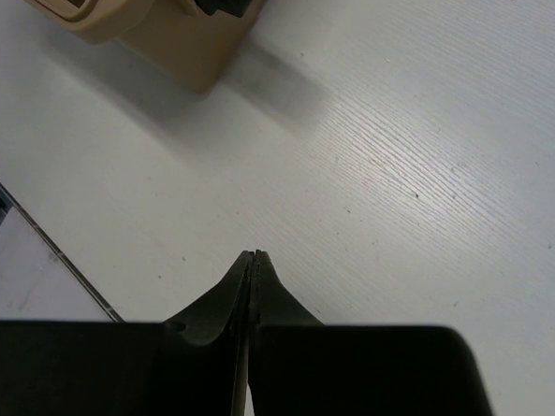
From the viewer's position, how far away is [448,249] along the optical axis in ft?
1.039

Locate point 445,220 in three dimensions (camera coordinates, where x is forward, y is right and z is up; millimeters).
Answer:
(320, 146, -11)

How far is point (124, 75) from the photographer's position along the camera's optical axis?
431 mm

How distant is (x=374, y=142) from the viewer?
0.343 meters

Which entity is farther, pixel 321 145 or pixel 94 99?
pixel 94 99

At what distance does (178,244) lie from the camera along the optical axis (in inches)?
15.37

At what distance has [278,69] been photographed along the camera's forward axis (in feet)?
1.237

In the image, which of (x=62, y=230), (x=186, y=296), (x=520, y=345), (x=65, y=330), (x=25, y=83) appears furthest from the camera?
(x=25, y=83)

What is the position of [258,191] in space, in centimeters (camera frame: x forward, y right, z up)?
(37.0, -1.9, 1.7)

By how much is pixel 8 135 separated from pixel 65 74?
0.115m

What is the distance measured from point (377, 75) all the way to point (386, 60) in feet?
0.052

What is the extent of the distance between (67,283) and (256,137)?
28.3 cm

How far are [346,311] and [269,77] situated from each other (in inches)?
9.64

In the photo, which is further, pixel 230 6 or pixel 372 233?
pixel 372 233

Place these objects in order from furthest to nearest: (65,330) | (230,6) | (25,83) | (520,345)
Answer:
(25,83) → (520,345) → (230,6) → (65,330)

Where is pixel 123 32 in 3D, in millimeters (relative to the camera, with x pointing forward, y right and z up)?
(243, -103, 117)

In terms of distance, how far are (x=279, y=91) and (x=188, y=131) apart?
0.107 m

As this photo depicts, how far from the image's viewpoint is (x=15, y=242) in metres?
0.454

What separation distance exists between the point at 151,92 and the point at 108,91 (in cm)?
6.1

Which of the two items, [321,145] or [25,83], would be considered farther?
[25,83]

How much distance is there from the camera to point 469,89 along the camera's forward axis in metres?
0.325

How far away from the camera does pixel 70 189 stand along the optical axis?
439 millimetres

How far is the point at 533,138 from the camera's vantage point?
12.13 inches
